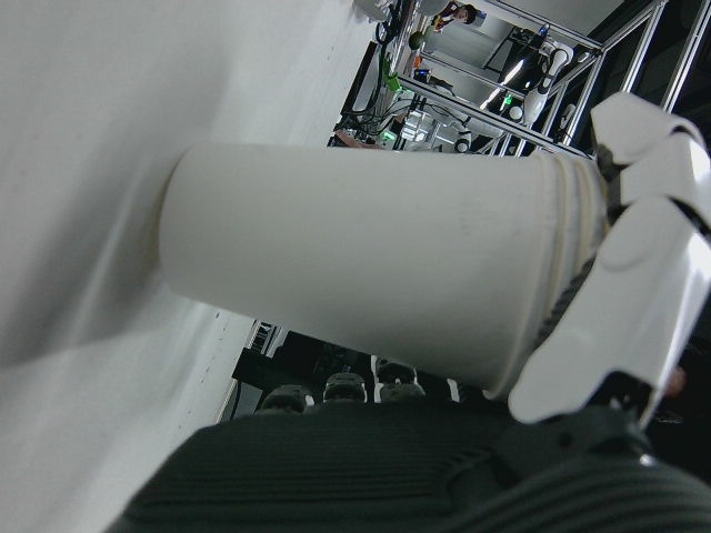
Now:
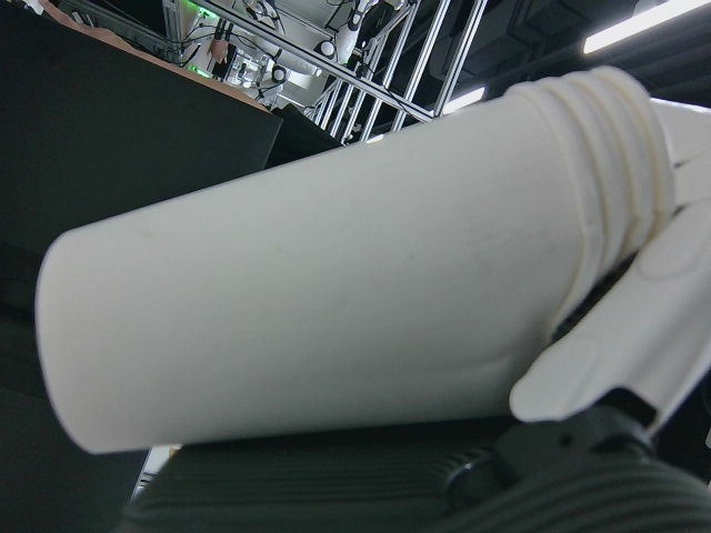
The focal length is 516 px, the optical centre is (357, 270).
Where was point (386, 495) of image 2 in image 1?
on the gripper
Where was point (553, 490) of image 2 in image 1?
on the gripper
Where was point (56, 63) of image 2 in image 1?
hidden
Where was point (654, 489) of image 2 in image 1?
on the gripper
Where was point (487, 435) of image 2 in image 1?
on the gripper
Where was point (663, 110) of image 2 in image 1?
out of view
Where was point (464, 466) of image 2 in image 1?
on the gripper
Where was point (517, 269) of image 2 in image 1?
out of view
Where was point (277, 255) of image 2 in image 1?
out of view
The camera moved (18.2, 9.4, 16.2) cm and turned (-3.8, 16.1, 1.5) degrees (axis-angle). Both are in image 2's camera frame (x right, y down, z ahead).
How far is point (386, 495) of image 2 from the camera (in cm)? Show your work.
Same point in image 1: it moves with the camera, so can't triangulate
Depth ≈ 8.9 cm
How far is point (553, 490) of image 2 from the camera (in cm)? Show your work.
Same point in image 1: it moves with the camera, so can't triangulate
Depth ≈ 7.3 cm
